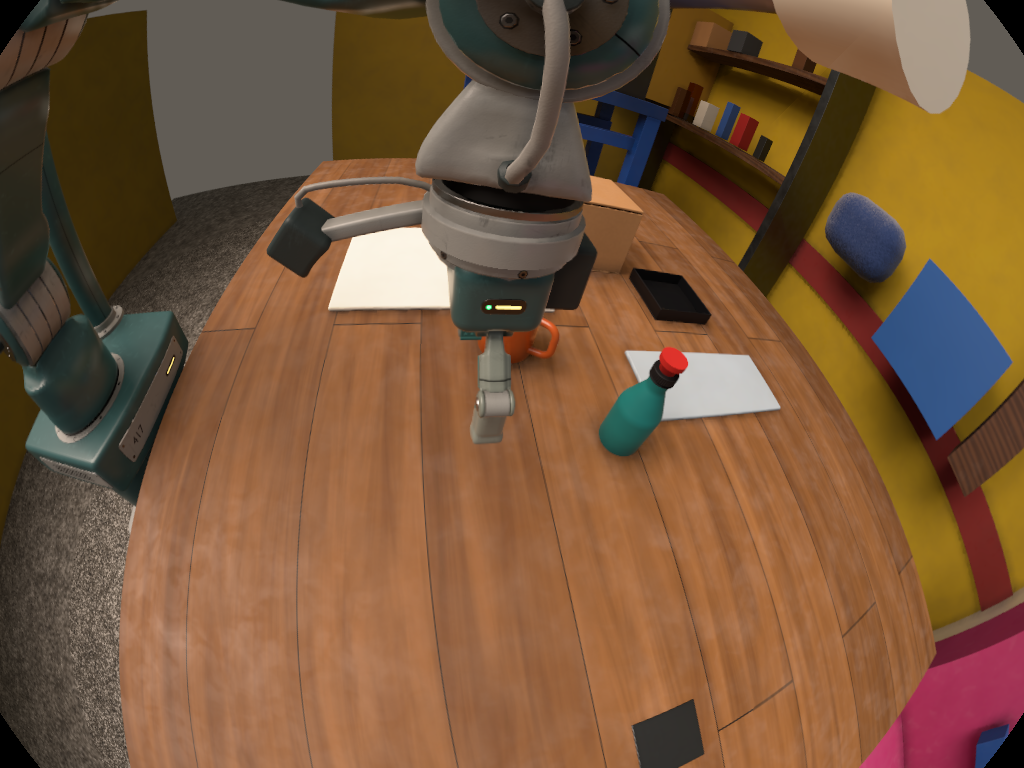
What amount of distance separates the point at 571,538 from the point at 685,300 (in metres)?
0.606

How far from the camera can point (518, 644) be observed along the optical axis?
0.294m

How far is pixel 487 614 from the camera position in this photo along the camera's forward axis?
31.0 cm

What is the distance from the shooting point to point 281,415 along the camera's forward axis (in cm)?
40.4

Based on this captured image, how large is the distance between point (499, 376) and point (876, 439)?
1.845 m

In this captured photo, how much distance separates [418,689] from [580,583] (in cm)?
19.9

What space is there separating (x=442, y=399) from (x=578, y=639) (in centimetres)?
32.8

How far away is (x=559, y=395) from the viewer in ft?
1.659

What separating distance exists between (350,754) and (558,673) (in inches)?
8.70

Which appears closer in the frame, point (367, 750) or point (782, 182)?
point (367, 750)

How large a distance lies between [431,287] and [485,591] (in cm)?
47.2

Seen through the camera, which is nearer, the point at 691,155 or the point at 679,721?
the point at 679,721

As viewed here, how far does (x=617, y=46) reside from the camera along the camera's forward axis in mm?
67

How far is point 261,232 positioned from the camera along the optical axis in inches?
79.88

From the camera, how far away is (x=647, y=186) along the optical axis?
8.434ft

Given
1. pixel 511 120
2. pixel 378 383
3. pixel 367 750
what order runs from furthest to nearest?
pixel 378 383, pixel 367 750, pixel 511 120

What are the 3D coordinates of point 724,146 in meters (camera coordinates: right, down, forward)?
(1.165, -1.303, 1.478)

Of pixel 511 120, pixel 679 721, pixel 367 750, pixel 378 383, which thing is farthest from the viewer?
pixel 378 383

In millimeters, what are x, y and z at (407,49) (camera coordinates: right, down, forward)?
(-675, -2161, 1600)

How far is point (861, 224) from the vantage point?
0.838 m

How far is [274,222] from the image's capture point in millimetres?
700

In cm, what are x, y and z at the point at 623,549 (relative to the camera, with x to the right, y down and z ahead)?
(12.7, 18.8, 37.6)

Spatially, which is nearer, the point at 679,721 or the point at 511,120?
the point at 511,120
